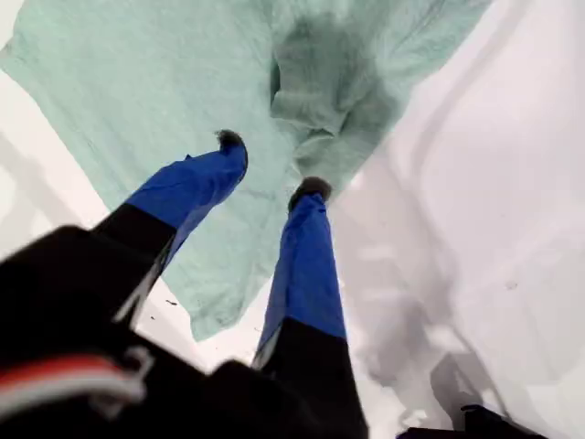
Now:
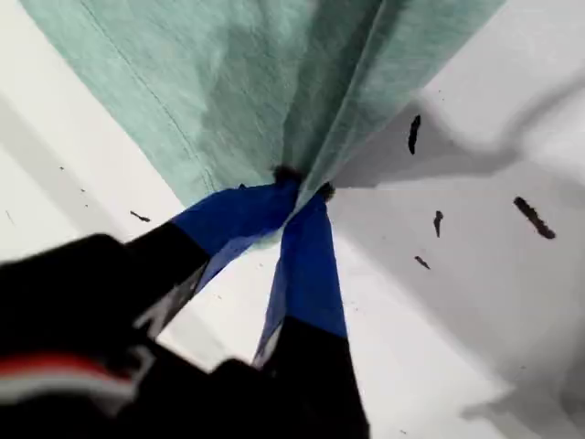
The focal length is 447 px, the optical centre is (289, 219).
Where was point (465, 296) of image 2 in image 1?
[345, 319]
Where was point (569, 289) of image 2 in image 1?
[382, 308]
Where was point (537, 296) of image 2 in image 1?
[372, 314]
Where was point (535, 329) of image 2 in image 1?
[376, 332]
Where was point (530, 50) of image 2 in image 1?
[344, 215]
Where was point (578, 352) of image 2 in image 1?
[396, 341]
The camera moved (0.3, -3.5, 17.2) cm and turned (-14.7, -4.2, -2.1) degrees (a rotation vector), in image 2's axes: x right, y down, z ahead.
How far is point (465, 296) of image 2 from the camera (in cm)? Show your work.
Same point in image 1: (345, 319)
Lens distortion: small
With the camera's turn undone = (345, 319) rotated by (14.7, 4.2, 2.1) degrees = (375, 206)
Parallax in x = 375 - 465 = -90 px
Pixels from centre = 375 - 289 = 86 px
Depth = (focal length × move right - pixels from centre × move ahead) / parallax = (447 × 0.3 - 86 × 17.2) / (-90) = (134.1 - 1479.2) / (-90) = -1345.1 / (-90) = 14.9 cm
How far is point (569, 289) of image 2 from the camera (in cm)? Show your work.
Same point in image 1: (382, 308)
Lens distortion: small
With the camera's turn undone = (382, 308) rotated by (14.7, 4.2, 2.1) degrees = (414, 197)
Parallax in x = 414 - 569 = -155 px
Pixels from centre = 414 - 289 = 125 px
Depth = (focal length × move right - pixels from centre × move ahead) / parallax = (447 × 0.3 - 125 × 17.2) / (-155) = (134.1 - 2150) / (-155) = -2015.9 / (-155) = 13.0 cm
